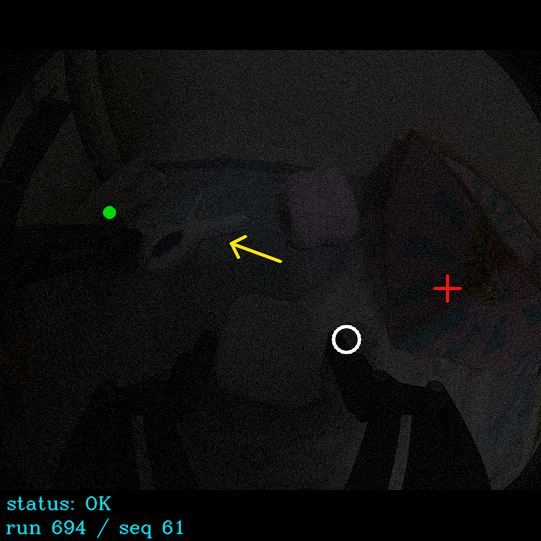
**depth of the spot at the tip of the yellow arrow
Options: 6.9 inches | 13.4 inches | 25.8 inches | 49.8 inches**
6.9 inches

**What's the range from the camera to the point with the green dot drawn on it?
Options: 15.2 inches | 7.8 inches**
7.8 inches

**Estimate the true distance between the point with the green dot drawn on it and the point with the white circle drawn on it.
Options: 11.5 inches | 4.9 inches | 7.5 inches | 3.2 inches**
11.5 inches

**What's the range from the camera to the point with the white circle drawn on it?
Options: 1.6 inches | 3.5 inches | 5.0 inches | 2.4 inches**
5.0 inches

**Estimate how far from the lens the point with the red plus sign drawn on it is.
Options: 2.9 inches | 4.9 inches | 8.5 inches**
2.9 inches

